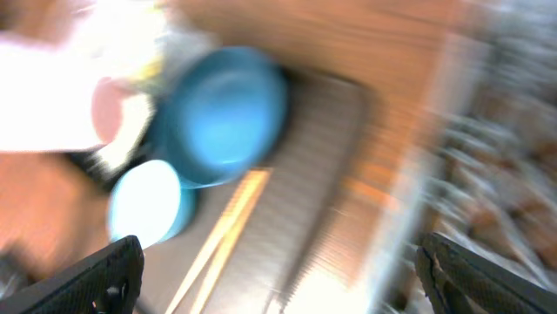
The point at (172, 110) is farther from the camera than the point at (256, 278) by 9.1 cm.
The distance between the lens and the point at (433, 181) is 28.6 cm.
Looking through the camera, the point at (445, 122) is about 30.0 cm away.
From the camera's viewpoint, the closer of the point at (282, 141) and the point at (174, 67) is the point at (282, 141).
Seen from the camera, the point at (38, 181) lies at a depth of 63.8 cm.
